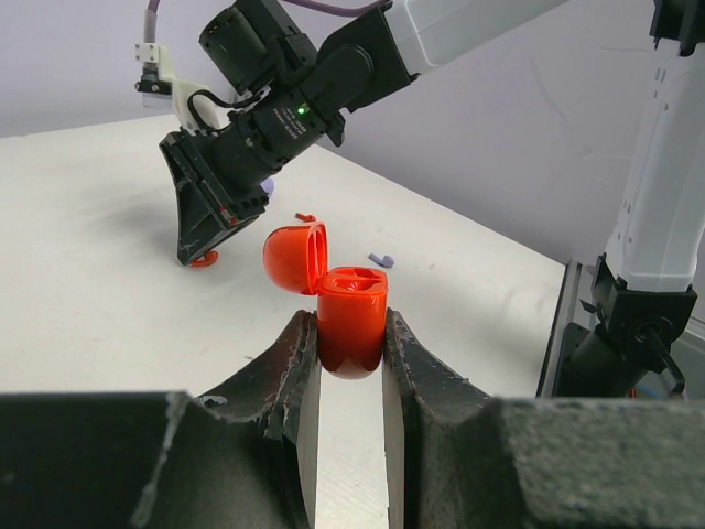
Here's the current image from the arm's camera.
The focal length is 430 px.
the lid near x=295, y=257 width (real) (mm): 20
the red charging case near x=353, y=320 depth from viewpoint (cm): 12.0
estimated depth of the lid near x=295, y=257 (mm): 121
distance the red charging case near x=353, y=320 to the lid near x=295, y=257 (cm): 2.4
